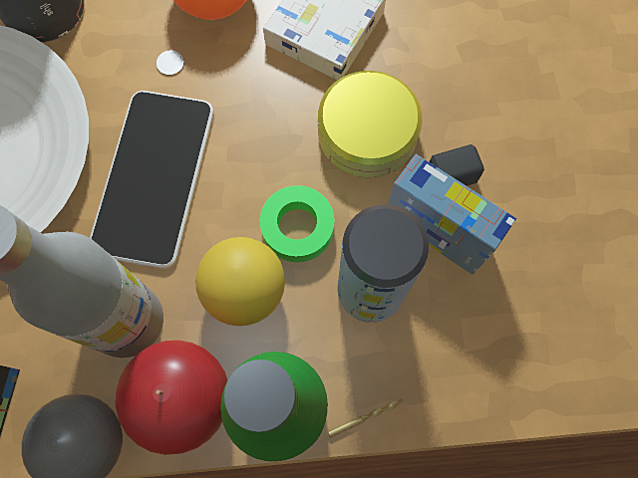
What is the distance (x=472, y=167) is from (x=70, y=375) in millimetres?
354

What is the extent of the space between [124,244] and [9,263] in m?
0.226

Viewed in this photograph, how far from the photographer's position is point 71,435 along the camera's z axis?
1.440 ft

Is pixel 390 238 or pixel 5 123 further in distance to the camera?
pixel 5 123

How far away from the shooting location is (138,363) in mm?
454

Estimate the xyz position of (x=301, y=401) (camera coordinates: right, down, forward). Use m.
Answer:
(-0.009, 0.082, 0.337)

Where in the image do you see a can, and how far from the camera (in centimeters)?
[380, 261], 40.1 centimeters

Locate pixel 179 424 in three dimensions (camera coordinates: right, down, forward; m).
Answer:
(-0.092, 0.122, 0.439)

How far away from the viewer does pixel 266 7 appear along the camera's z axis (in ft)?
1.997

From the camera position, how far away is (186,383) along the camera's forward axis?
1.453 feet

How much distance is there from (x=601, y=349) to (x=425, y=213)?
0.587ft

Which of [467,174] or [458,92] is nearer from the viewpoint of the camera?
[467,174]

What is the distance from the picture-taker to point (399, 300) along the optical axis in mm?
457

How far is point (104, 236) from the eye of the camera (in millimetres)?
538

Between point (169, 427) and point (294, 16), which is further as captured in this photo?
point (294, 16)

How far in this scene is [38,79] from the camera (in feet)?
1.882

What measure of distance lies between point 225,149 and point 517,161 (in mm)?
248

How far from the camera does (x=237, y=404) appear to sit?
0.928 ft
